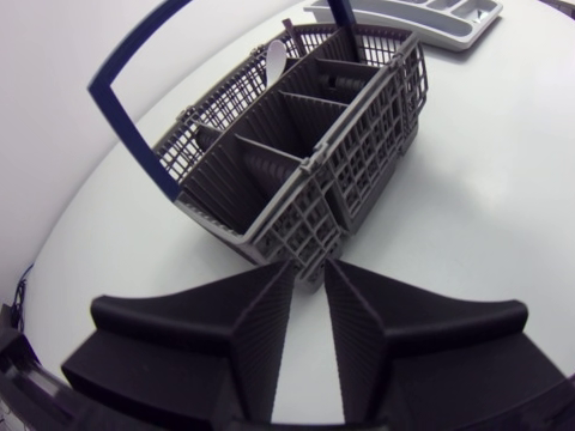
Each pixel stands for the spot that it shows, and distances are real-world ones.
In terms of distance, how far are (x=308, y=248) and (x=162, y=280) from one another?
8.23 inches

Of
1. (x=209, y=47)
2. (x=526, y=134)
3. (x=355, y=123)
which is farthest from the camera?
(x=209, y=47)

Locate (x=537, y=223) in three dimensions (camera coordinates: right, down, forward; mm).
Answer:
(220, 12, 165)

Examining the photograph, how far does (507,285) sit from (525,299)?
2.2 cm

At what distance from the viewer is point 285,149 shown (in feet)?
0.712

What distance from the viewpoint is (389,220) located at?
0.228 meters

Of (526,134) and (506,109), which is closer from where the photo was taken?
(526,134)

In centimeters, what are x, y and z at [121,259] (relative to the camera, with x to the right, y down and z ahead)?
(-24.3, 6.7, 34.2)

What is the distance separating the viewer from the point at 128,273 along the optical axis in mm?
321

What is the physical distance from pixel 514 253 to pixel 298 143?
0.210m

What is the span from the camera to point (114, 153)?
53.8 centimetres

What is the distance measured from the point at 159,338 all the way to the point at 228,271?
228mm

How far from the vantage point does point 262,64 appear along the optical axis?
0.235 m

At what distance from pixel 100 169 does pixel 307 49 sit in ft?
1.835

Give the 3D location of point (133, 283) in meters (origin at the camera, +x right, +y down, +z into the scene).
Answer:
(-0.203, 0.091, 0.310)

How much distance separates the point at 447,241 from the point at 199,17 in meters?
0.732

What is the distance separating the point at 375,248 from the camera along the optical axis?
8.69 inches

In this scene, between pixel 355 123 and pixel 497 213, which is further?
pixel 497 213

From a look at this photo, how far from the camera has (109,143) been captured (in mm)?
565

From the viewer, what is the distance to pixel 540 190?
0.174 metres

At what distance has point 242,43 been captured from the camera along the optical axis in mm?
585

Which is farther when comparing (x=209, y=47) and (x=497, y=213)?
(x=209, y=47)

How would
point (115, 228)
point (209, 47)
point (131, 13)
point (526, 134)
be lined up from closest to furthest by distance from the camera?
point (526, 134) < point (115, 228) < point (131, 13) < point (209, 47)
